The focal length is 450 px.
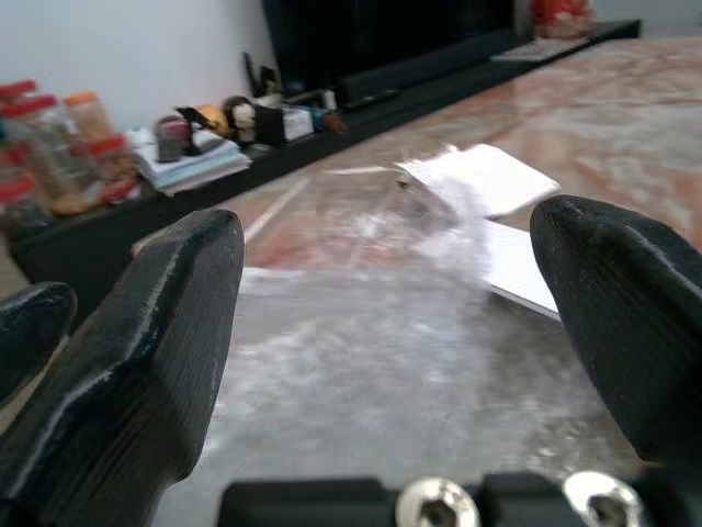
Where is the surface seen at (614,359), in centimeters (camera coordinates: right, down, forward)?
(4.4, 1.6, 7.2)

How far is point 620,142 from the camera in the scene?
39.9cm

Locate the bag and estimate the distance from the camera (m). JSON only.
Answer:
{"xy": [416, 320], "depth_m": 0.238}

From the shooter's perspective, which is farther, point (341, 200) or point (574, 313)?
point (341, 200)

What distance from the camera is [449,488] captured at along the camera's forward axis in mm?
61

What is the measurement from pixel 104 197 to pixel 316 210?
82.3cm

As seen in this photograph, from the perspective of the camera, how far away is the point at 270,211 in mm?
444

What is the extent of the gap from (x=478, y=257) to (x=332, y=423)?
112 mm

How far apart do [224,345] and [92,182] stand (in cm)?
113.6

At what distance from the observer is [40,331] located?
12.0 centimetres

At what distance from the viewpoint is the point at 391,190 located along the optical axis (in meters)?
0.408

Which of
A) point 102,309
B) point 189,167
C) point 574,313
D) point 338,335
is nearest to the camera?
point 102,309

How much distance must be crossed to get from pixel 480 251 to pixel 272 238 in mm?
205

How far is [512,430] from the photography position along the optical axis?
0.179 meters

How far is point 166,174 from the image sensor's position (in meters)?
0.992

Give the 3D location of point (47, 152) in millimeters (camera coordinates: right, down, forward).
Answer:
(-666, -236, 974)

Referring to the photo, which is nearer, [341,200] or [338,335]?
[338,335]

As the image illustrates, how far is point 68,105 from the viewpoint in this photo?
38.97 inches
